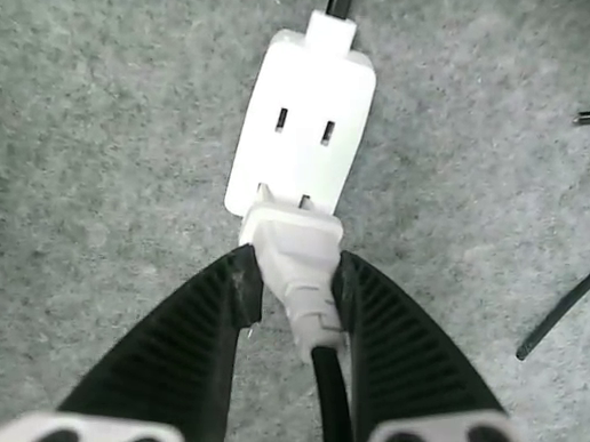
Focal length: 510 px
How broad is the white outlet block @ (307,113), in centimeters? Side to side, the width of the white outlet block @ (307,113) is about 2.9 cm.
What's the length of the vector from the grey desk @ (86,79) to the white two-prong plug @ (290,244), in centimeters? A string stretched from the grey desk @ (86,79) to the white two-prong plug @ (290,244) would measure 6.7 cm.
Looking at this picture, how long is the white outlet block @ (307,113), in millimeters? The span of the white outlet block @ (307,113) along its longest direction is 47 mm.
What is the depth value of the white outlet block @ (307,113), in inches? Along the camera's viewing axis, the white outlet block @ (307,113) is 5.0 in out.
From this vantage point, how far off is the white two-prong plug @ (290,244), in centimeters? The distance from the camera to the white two-prong plug @ (290,244) is 12.2 cm.
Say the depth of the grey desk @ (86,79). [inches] Along the camera's viewing axis, the grey desk @ (86,79) is 5.1 in out.
